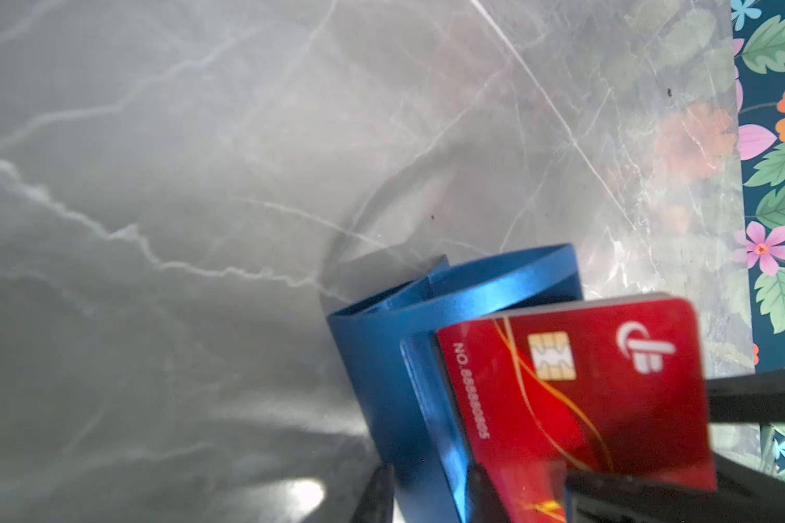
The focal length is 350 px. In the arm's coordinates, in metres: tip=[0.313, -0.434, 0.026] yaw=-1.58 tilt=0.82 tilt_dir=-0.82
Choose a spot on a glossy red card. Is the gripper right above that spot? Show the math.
Glossy red card: at (574, 403)
Spot straight below the gripper: (427, 485)
Error right in the image ≈ 0.013 m
Error up in the image ≈ 0.025 m
Image right, in the arm's axes = (cos(yaw), sin(yaw)) = (cos(-1.58), sin(-1.58)) = (-0.009, -1.000)
Image up, in the arm's axes = (-sin(yaw), cos(yaw)) = (1.000, -0.009)
Move = error right * image right + error up * image up = 0.013 * (-0.009, -1.000) + 0.025 * (1.000, -0.009) = (0.025, -0.013) m
Goal = tip + move = (0.313, -0.434) + (0.025, -0.013) = (0.338, -0.447) m
Distance to move = sqrt(0.025^2 + (-0.013)^2) = 0.028 m
Lined up (within 0.02 m)? 0.028 >= 0.02, so no
